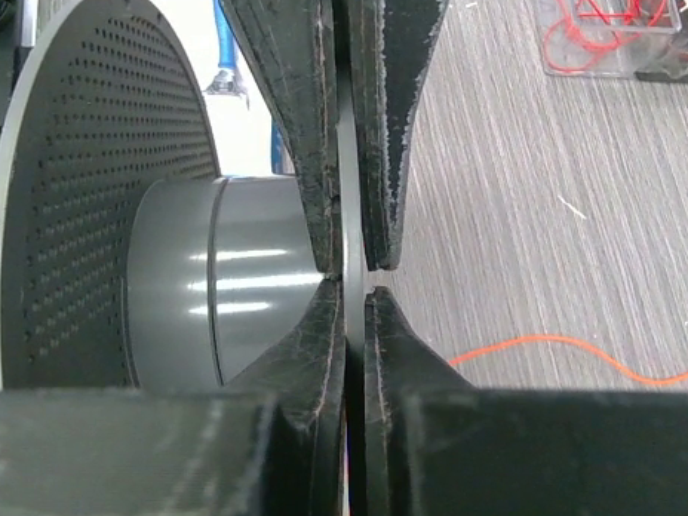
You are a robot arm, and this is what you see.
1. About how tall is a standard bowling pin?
About 38 cm (15 inches)
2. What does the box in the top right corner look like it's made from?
It looks like it's made of clear plastic.
3. Project the fingertip-to-spot at [211, 301] vector onto the approach axis: how long is it?
Approx. 0.7 cm.
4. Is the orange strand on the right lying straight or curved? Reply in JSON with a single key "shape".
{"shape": "curved"}
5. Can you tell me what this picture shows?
Dark gripper fingers meet around a thin grey strip above a streaky grey surface, with a grey cylinder and a dotted disc on the left, an orange strand on the right and a clear container of red strands in the top corner.
